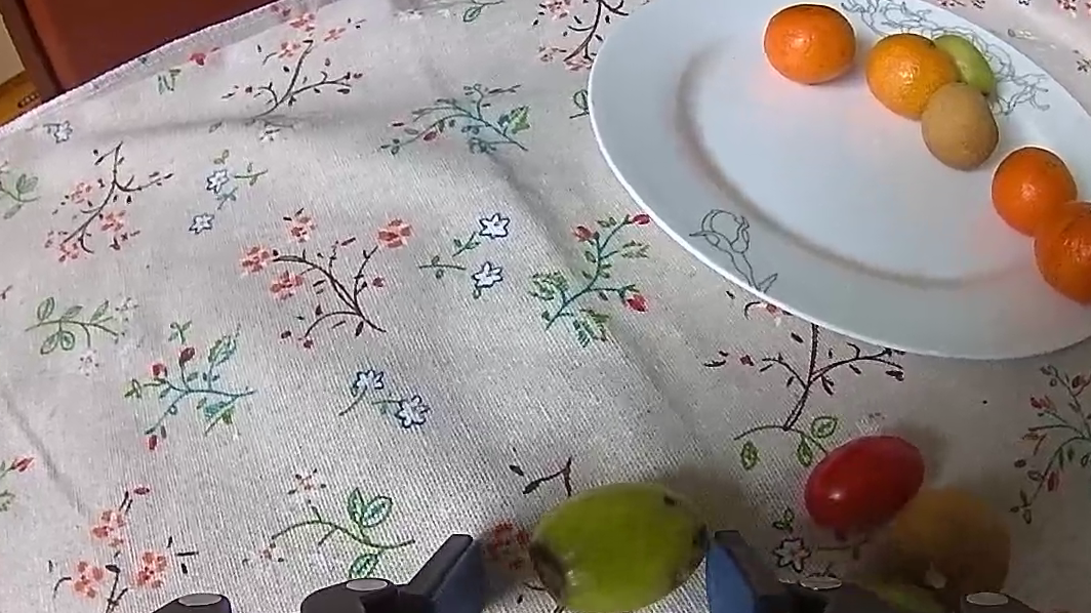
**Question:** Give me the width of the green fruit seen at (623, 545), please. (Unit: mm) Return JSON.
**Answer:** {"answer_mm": 34}

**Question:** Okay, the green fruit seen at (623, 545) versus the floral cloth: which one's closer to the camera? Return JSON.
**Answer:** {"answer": "green fruit"}

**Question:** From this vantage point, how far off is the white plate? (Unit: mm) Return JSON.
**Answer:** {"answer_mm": 230}

